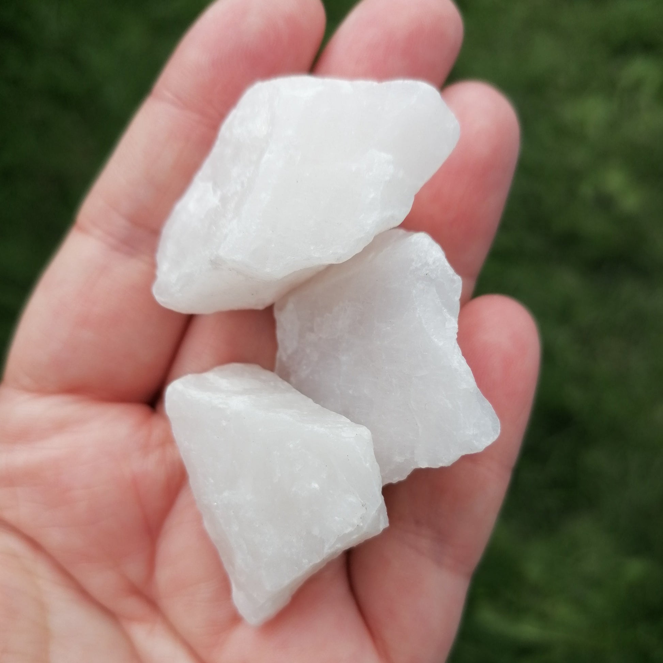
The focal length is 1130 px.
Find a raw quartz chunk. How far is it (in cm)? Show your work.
Location: (299, 187)
Edge pixels: (156, 290), (434, 89)
Span in the image = √((434 - 156)² + (290 - 89)²) = 343 px
Physical span ≈ 5.1 cm
Distance = focal length · physical span / span in the image = 1130 · 5.1 / 343 = 16.8 cm
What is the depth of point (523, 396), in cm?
17.8
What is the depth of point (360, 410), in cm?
17.4
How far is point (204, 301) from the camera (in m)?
0.178
